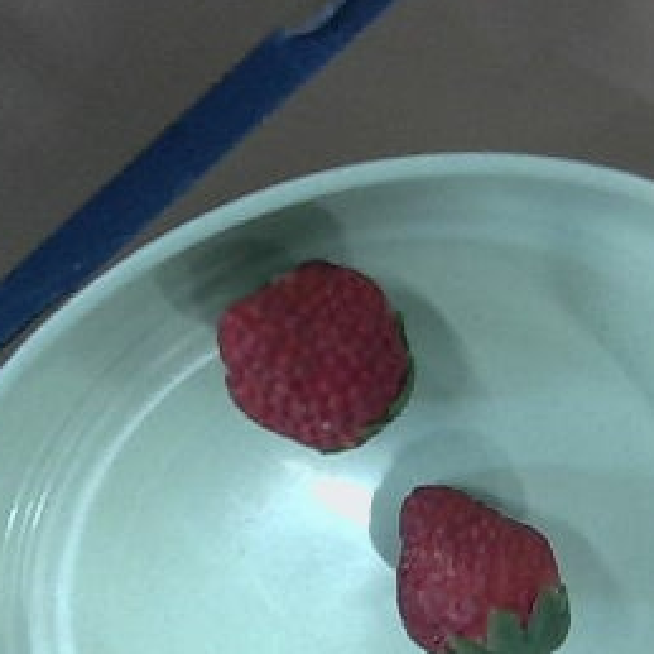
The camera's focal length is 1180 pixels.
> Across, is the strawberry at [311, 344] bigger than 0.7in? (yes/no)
yes
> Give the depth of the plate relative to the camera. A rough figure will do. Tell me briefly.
Close to 9in.
